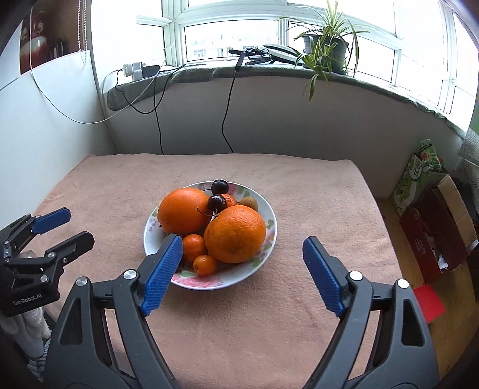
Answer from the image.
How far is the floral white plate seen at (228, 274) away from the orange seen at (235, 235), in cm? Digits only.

5.0

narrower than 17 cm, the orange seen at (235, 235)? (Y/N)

Y

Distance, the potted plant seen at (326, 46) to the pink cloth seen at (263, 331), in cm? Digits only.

51.0

